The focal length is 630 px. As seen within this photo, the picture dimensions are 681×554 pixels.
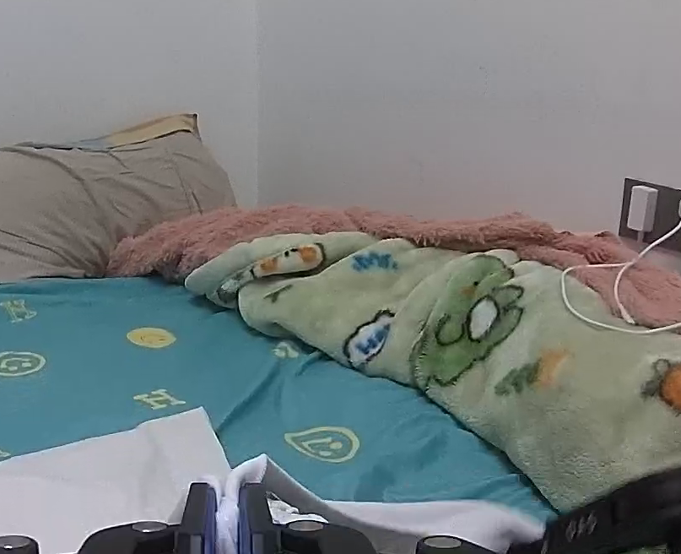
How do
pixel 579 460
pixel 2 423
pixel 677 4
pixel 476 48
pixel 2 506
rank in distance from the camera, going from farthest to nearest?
pixel 476 48 > pixel 677 4 > pixel 2 423 > pixel 579 460 > pixel 2 506

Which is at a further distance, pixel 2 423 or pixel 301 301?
pixel 301 301

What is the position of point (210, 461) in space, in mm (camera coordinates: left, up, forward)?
(106, -153, 500)

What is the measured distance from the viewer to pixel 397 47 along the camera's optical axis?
117.9cm

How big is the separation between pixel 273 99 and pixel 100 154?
1.618 feet

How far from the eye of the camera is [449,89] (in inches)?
43.47

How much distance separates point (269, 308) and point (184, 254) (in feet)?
0.882

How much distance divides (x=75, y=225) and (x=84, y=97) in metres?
0.360

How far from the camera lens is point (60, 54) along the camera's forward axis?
120.7 centimetres

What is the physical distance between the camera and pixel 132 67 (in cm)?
132.0

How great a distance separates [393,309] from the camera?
0.800 m

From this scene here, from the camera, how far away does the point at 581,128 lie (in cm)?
91.7

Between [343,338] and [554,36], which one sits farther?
[554,36]

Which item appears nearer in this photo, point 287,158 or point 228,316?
point 228,316

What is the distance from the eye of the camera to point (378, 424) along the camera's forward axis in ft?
2.171

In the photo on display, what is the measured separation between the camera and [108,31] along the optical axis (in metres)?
1.267

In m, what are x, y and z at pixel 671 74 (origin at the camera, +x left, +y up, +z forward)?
(-0.484, 0.296, 0.785)

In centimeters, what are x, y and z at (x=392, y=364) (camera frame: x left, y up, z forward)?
(-6.3, -10.3, 74.6)

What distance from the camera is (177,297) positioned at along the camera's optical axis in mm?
1010

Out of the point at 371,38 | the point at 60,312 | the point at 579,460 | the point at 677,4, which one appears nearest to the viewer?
the point at 579,460

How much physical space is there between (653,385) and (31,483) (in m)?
0.485

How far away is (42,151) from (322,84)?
2.027 ft

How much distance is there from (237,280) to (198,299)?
12.6 cm
